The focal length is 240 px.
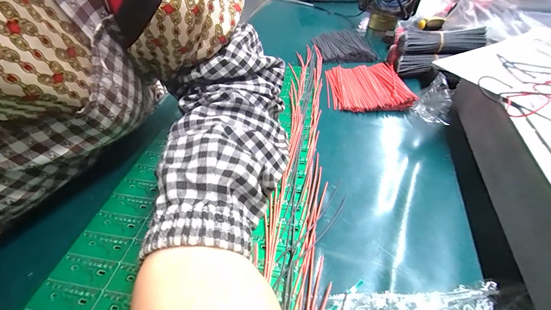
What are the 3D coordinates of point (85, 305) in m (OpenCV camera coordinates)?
(-0.136, 0.108, 0.174)

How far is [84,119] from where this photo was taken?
0.193m

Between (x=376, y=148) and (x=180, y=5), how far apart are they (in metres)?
0.245

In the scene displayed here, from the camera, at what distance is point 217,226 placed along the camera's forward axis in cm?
14.7

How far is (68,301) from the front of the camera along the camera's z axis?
175mm

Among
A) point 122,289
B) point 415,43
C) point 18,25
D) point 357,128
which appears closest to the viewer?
point 18,25

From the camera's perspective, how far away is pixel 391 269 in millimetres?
192

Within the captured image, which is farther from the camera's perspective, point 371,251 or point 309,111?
point 309,111

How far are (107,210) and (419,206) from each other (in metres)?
0.294

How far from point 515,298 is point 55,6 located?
1.200 ft

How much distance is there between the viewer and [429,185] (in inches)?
9.72

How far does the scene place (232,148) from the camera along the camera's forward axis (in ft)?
0.560

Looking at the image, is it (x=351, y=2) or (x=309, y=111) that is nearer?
(x=309, y=111)

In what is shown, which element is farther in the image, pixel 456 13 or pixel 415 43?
pixel 456 13

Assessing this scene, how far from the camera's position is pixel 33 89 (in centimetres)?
14.8

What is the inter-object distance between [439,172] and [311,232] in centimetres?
15.9

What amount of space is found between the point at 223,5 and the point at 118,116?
13.5cm

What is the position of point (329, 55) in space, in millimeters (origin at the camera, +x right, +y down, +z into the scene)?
(101, -186, 452)

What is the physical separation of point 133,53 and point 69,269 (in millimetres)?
182

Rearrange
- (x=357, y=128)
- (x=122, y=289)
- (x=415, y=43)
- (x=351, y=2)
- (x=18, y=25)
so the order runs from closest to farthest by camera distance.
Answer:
1. (x=18, y=25)
2. (x=122, y=289)
3. (x=357, y=128)
4. (x=415, y=43)
5. (x=351, y=2)

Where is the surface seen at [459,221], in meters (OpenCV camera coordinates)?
(0.163, 0.059, 0.214)

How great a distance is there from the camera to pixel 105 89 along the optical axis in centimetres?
19.6

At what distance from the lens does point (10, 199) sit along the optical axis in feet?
0.606
